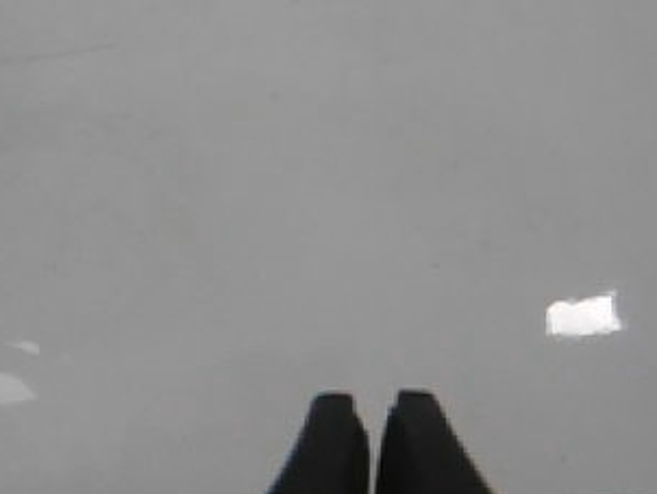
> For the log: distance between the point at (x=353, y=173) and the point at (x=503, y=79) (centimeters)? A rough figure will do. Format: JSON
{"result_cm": 3}
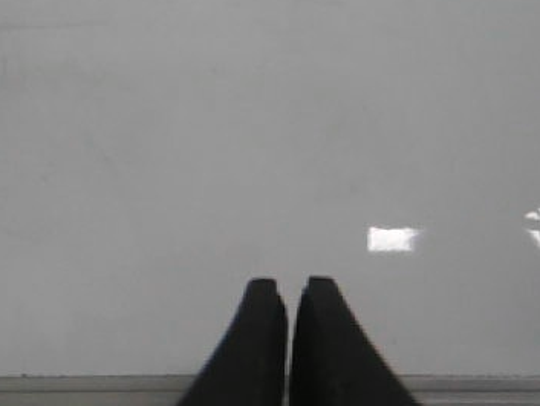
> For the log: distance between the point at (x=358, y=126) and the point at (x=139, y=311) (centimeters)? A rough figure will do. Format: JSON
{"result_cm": 6}
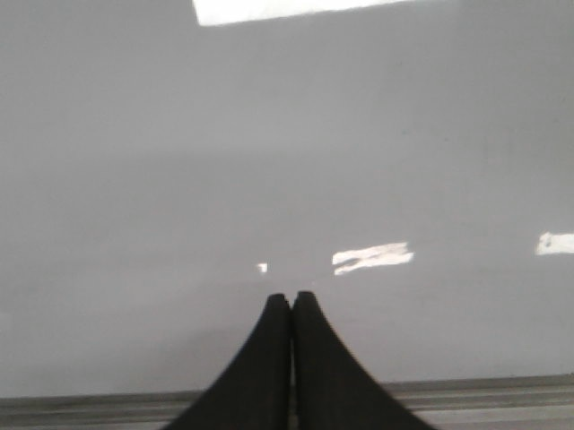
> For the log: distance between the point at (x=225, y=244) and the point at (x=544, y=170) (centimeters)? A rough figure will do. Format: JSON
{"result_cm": 12}
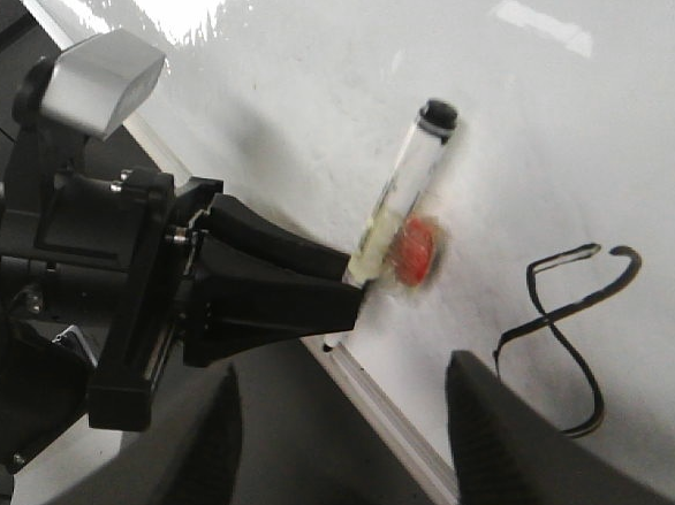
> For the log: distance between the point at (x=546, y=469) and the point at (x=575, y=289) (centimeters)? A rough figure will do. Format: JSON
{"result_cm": 14}
